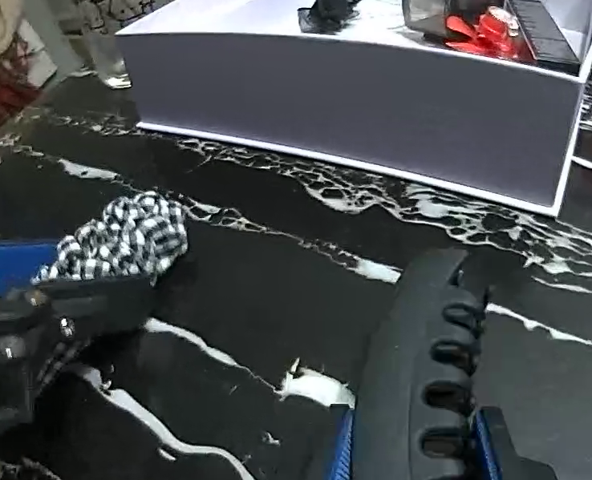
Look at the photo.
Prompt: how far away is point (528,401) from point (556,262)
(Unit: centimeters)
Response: 6 cm

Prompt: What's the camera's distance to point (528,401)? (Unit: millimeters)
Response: 122 mm

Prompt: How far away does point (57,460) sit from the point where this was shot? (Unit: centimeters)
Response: 14 cm

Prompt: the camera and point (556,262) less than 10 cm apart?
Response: no

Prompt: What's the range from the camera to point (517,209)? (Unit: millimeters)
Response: 177 mm

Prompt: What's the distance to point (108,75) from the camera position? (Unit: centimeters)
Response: 32 cm

